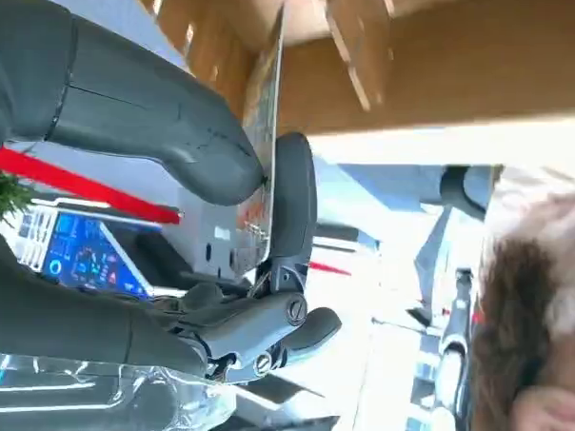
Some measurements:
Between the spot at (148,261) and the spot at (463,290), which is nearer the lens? The spot at (148,261), it seems.
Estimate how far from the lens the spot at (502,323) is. About 30.1 in from the camera.
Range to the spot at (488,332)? It's 30.4 in away.
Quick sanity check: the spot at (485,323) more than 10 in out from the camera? Yes.
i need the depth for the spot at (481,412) Its depth is about 28.6 in.
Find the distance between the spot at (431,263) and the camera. Around 133.4 in.
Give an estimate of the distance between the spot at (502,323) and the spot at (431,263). I get 107.8 in.
